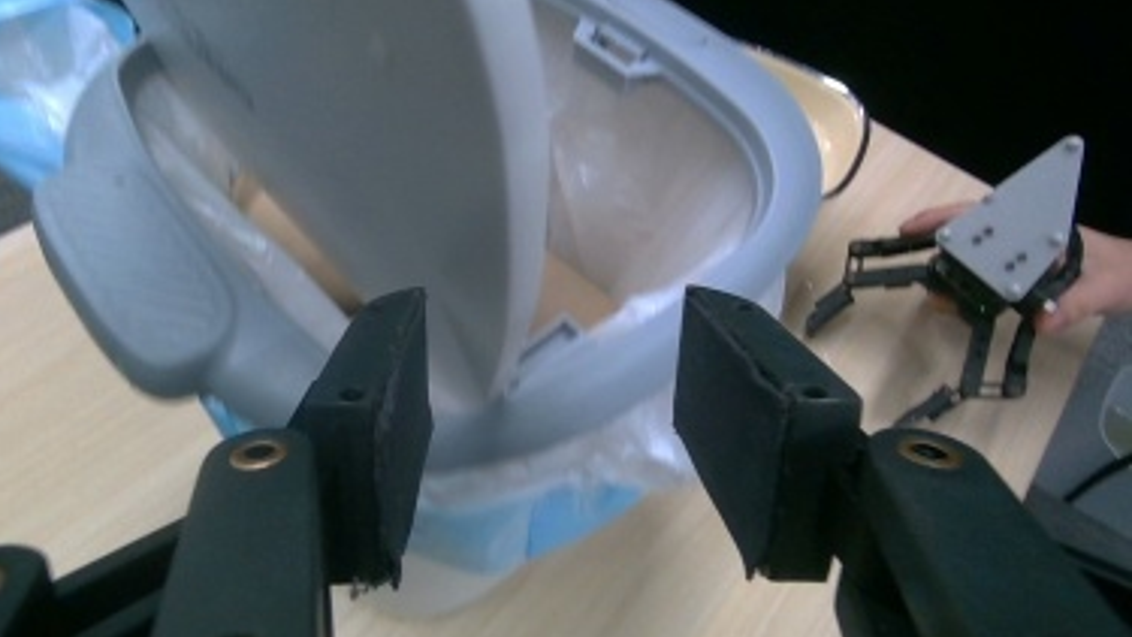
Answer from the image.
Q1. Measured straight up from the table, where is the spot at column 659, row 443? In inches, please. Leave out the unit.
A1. 9

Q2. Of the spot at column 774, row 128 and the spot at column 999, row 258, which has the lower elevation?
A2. spot at column 999, row 258

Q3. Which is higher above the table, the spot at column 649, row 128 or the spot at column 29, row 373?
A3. spot at column 649, row 128

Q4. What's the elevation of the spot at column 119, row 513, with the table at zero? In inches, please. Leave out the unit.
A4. 0

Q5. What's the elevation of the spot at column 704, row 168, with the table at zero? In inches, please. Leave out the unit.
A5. 9

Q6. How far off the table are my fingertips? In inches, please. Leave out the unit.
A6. 11

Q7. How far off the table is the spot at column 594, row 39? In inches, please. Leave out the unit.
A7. 9

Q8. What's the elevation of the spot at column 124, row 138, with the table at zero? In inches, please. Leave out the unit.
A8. 10

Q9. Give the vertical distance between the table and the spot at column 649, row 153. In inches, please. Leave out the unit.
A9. 8

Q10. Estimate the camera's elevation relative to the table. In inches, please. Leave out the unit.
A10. 15

